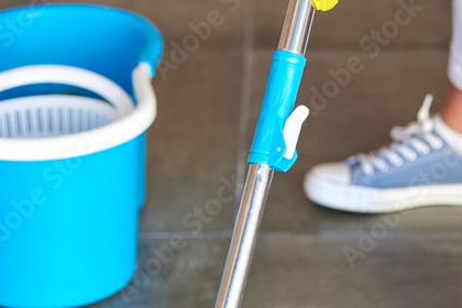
distance from the blue sneaker located at 406,173 to the teal plastic grip on handle located at 277,111 is roughly 0.78 m
